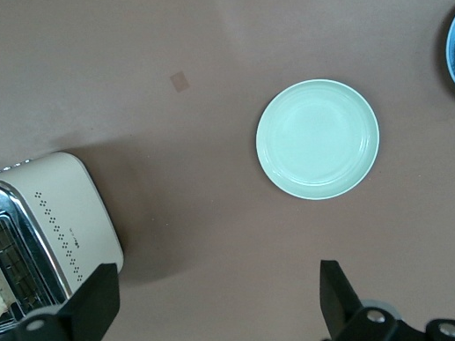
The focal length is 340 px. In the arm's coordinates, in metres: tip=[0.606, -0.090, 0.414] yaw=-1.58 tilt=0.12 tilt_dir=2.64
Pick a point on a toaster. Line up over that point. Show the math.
Toaster: pixel (35, 213)
Where the gripper would land: (251, 127)
Error right in the image ≈ -0.278 m
Error up in the image ≈ -0.083 m
Image right, in the arm's axes = (cos(yaw), sin(yaw)) = (cos(-1.58), sin(-1.58)) = (-0.009, -1.000)
Image up, in the arm's axes = (-sin(yaw), cos(yaw)) = (1.000, -0.009)
Move = error right × image right + error up × image up = -0.278 × (-0.009, -1.000) + (-0.083) × (1.000, -0.009) = (-0.080, 0.279) m
New position = tip + move = (0.606, -0.090) + (-0.080, 0.279) = (0.526, 0.189) m
Distance to move = √((-0.080)² + 0.279²) = 0.290 m
Lined up before moving (within 0.02 m)? 0.290 ≥ 0.02, so no
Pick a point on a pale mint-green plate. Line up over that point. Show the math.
Pale mint-green plate: pixel (317, 136)
Where the gripper would land: (251, 127)
Error right in the image ≈ 0.109 m
Error up in the image ≈ -0.013 m
Image right, in the arm's axes = (cos(yaw), sin(yaw)) = (cos(-1.58), sin(-1.58)) = (-0.009, -1.000)
Image up, in the arm's axes = (-sin(yaw), cos(yaw)) = (1.000, -0.009)
Move = error right × image right + error up × image up = 0.109 × (-0.009, -1.000) + (-0.013) × (1.000, -0.009) = (-0.014, -0.109) m
New position = tip + move = (0.606, -0.090) + (-0.014, -0.109) = (0.592, -0.199) m
Distance to move = √((-0.014)² + (-0.109)²) = 0.110 m
Lined up before moving (within 0.02 m)? 0.110 ≥ 0.02, so no
